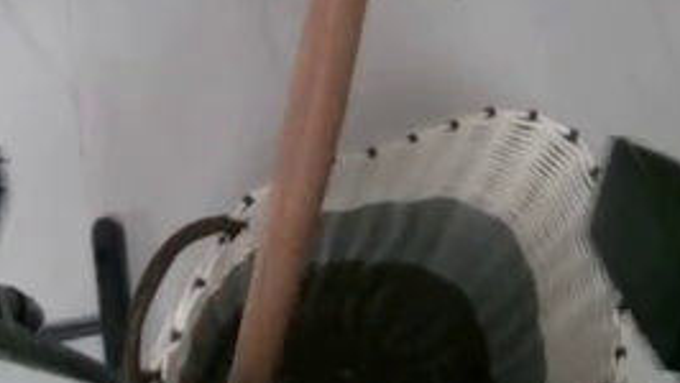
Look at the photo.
Compute the depth of the point at column 320, row 363 in camera coordinates. (Unit: centimeters) -> 97.4 centimetres
Where along the depth axis is the point at column 510, row 320, counting from the camera? (Unit: centimeters) -> 81.0 centimetres
camera to the point at column 392, row 6 distance pls
(Unit: centimeters) -> 116.9 centimetres
If I'm looking through this camera, how far away is the point at column 609, row 343? (Unit: centimeters) -> 60.9 centimetres
How much distance separates the camera from the point at column 180, row 141? (Unit: centimeters) -> 107.3 centimetres
Need the farther of the point at column 525, row 225 and the point at column 320, row 312 from the camera. -> the point at column 320, row 312
